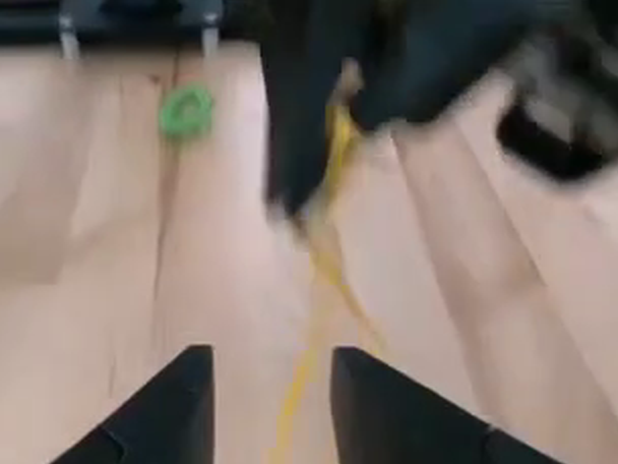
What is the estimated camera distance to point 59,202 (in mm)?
351

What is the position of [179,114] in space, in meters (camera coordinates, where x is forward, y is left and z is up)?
(0.421, 0.084, 0.075)

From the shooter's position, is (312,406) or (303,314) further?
(303,314)

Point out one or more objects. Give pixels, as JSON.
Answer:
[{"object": "yellow rubber band", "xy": [318, 281]}]

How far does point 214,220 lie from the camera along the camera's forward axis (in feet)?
1.137

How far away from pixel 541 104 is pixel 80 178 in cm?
25.6

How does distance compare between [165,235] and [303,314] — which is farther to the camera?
[165,235]

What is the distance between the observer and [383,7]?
191 millimetres

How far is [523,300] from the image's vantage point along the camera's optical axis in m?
0.316

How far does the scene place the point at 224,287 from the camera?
307 millimetres

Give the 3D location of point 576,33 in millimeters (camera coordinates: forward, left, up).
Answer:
(200, -74, 55)

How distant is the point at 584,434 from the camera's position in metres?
0.261

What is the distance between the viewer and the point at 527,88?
0.209 metres

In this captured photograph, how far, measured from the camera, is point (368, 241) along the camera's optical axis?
0.341 meters

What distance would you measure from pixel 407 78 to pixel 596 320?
188mm

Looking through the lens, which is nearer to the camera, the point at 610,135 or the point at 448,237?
the point at 610,135

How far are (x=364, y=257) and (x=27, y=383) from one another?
169 millimetres

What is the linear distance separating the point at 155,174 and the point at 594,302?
23.4 centimetres
